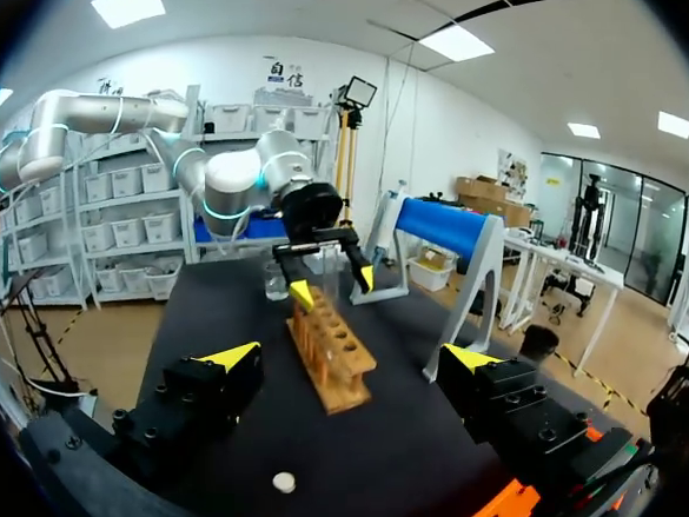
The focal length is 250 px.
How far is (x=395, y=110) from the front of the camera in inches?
100.66

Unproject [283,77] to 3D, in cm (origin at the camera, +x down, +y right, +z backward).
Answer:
(-183.7, -63.7, -197.5)

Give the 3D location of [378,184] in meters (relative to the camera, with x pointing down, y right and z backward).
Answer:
(-0.864, 0.393, -2.786)

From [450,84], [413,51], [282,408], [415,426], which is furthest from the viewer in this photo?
[450,84]

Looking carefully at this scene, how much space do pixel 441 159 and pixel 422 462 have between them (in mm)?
3482

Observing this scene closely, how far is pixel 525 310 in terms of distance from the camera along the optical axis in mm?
1911

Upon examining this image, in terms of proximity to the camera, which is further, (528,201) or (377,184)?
(528,201)

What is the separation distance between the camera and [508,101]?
2713mm

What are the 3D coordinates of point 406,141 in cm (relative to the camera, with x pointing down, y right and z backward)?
(-144.2, 76.1, -276.3)

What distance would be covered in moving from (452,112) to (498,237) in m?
3.54

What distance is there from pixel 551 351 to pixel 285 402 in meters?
1.60

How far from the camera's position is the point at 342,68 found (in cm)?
215.4

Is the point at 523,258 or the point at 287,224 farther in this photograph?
the point at 523,258

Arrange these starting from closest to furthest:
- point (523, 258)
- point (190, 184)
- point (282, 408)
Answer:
point (282, 408) < point (190, 184) < point (523, 258)

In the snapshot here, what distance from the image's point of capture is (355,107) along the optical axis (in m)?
1.78

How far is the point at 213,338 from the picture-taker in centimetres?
43.2

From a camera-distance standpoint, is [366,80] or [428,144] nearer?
[366,80]

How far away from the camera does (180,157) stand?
1.524 ft

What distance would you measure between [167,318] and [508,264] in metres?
4.00

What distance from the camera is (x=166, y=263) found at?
179.7cm

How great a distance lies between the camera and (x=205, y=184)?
38.4 centimetres

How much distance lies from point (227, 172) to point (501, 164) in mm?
4573

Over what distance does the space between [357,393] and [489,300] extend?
0.27 meters
